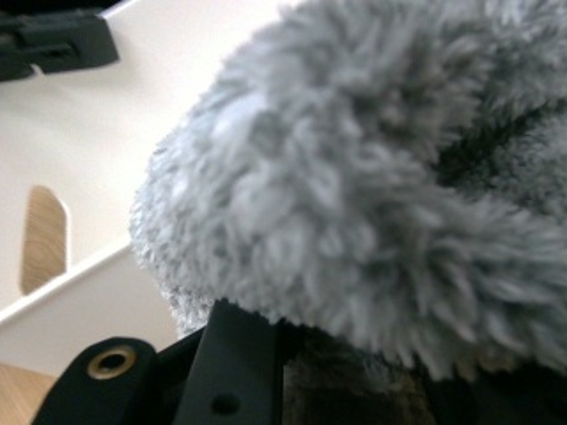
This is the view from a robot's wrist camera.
What's the distance from my viewpoint to the spot at pixel x=491, y=124, in inches?
I'd say 2.7 in.
Report the depth value at the spot at pixel x=318, y=105. In inches, please.
Estimated at 2.4 in.
Range to the spot at pixel x=351, y=271, in inches?
2.4 in, roughly.
Checking: how far is the spot at pixel x=335, y=188 from my camera right now, in inches?
Its depth is about 2.4 in.
I'd like the distance from the camera to the spot at pixel x=461, y=57. In inches, please.
That's 2.4 in.
